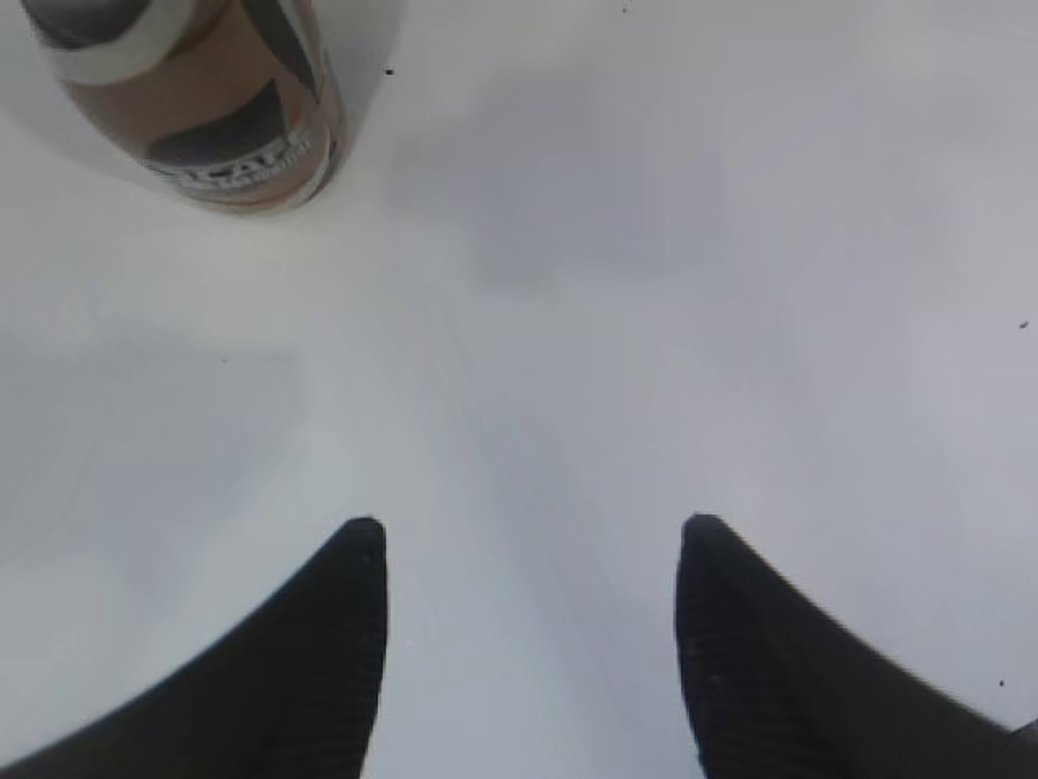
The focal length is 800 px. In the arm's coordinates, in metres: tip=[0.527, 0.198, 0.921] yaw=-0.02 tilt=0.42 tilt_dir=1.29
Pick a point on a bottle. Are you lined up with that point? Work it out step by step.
Bottle: at (214, 90)
Going straight down, the gripper lands at: (478, 477)
Gap right in the image: about -0.059 m
Gap up in the image: about 0.086 m
Image right, in the arm's axes = (cos(yaw), sin(yaw)) = (cos(-0.02), sin(-0.02)) = (1.000, -0.020)
Image up, in the arm's axes = (-sin(yaw), cos(yaw)) = (0.020, 1.000)
Move = gap right * image right + gap up * image up = -0.059 * (1.000, -0.020) + 0.086 * (0.020, 1.000) = (-0.057, 0.087) m
Target = tip + move = (0.527, 0.198) + (-0.057, 0.087) = (0.470, 0.285) m
Distance to move = sqrt((-0.057)^2 + 0.087^2) = 0.104 m
Lined up (within 0.02 m)? 0.104 >= 0.02, so no
